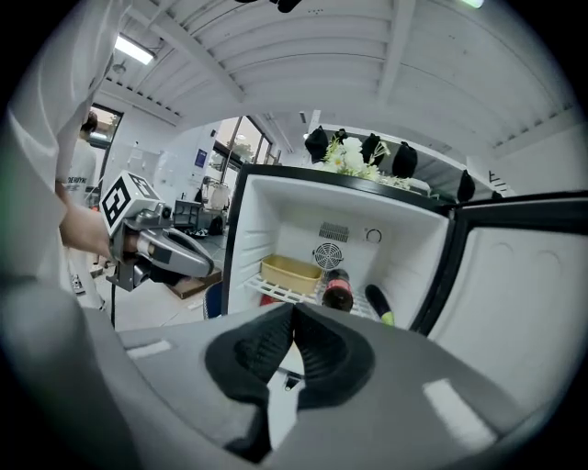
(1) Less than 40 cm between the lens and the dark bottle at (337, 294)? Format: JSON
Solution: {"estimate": true}
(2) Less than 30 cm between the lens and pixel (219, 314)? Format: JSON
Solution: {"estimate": false}
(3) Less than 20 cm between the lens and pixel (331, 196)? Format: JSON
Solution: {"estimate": false}
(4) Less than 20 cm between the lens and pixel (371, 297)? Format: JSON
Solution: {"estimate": false}
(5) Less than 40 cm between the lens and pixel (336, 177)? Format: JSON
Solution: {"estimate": true}
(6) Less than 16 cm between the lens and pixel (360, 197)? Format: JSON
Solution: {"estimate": false}
